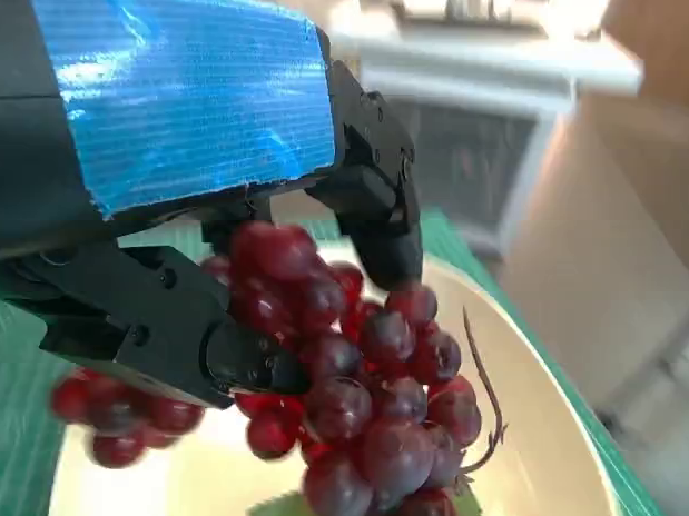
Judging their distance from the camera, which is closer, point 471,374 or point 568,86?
point 471,374

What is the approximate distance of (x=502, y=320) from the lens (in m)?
0.263

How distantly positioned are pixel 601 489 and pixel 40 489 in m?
0.265

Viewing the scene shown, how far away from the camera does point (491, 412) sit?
9.83 inches

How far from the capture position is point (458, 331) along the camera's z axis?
0.901 ft

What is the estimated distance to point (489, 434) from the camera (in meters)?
0.243

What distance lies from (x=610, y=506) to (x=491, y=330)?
10.2 cm

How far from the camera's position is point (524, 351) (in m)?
0.249

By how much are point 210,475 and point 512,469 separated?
0.513 ft

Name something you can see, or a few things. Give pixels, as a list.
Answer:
- grapes (354, 379)

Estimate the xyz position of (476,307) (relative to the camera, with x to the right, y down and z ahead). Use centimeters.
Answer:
(8.3, 3.1, 27.4)

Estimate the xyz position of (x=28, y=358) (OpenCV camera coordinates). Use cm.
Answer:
(-20.0, 6.4, 27.2)

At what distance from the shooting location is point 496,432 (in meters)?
0.240

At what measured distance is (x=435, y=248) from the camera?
0.411 m

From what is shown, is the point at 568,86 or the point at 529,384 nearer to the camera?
the point at 529,384

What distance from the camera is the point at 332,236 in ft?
1.359

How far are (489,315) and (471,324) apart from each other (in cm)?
1.2
